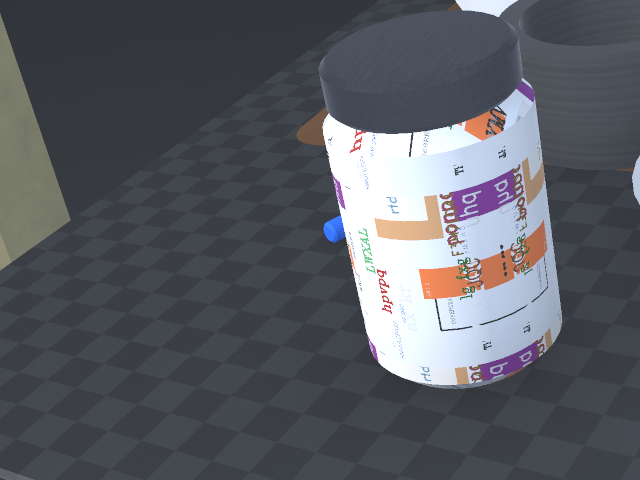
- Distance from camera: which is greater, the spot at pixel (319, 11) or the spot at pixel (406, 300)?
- The spot at pixel (319, 11)
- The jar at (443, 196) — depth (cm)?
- Approx. 32.6cm
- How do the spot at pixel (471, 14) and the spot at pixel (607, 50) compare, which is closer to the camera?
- The spot at pixel (471, 14)
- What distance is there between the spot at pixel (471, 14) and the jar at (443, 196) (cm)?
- Approx. 6.0cm
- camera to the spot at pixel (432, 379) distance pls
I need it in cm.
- Approx. 35.9cm
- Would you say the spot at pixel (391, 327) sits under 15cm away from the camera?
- No
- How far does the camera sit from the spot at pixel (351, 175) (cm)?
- Approx. 33.6cm
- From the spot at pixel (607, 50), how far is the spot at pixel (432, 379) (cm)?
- Approx. 16.1cm
